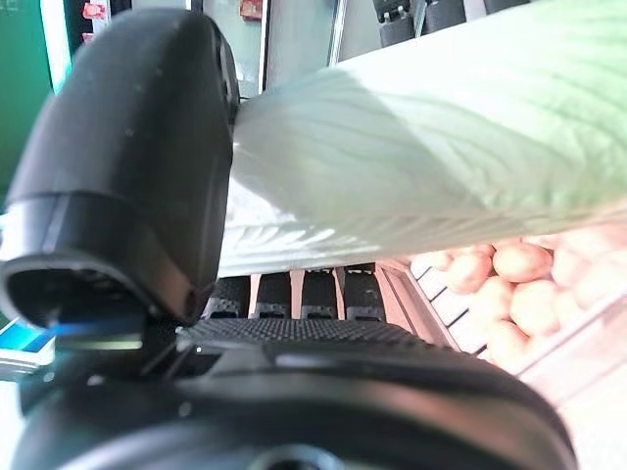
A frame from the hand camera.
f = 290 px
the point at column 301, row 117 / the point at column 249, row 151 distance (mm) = 20
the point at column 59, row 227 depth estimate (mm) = 44
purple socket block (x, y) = Not in frame
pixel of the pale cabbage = column 421, row 146
